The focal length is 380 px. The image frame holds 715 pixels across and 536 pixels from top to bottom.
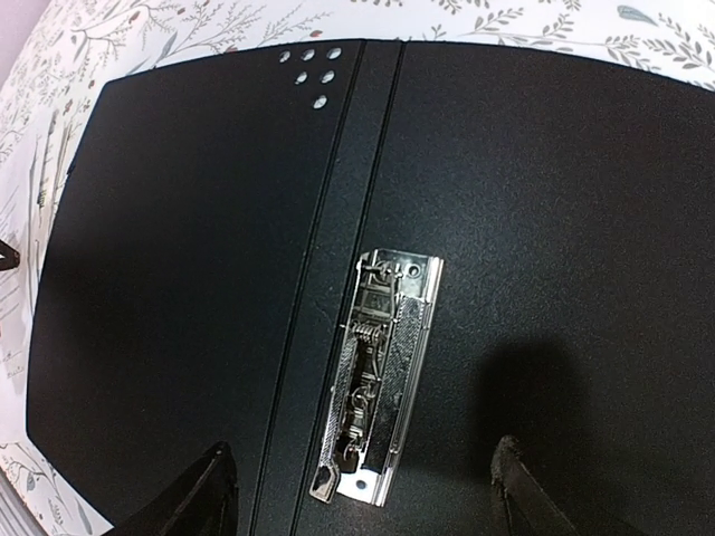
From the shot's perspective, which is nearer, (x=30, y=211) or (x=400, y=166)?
(x=400, y=166)

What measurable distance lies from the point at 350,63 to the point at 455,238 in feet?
0.333

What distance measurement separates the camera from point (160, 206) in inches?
7.52

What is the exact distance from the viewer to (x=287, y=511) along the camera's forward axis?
141mm

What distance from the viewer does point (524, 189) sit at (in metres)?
0.134

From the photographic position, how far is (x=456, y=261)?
138 mm

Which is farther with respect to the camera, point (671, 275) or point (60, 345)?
point (60, 345)

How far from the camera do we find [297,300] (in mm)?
155

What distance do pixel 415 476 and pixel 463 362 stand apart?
0.157 ft

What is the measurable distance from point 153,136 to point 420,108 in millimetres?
164

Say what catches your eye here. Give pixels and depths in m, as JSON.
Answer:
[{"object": "folder", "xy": [559, 168], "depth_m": 0.131}, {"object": "metal clip", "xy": [374, 374], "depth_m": 0.140}]

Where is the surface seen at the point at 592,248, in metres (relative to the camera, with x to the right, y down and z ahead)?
(0.086, -0.007, 0.123)

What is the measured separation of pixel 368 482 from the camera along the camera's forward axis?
0.437ft

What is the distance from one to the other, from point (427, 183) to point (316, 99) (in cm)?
7.0

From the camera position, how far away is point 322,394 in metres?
0.145

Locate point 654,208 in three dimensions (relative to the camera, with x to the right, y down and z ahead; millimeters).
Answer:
(114, -23, 116)

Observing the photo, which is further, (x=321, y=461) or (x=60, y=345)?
(x=60, y=345)

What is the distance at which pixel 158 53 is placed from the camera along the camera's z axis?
0.227m
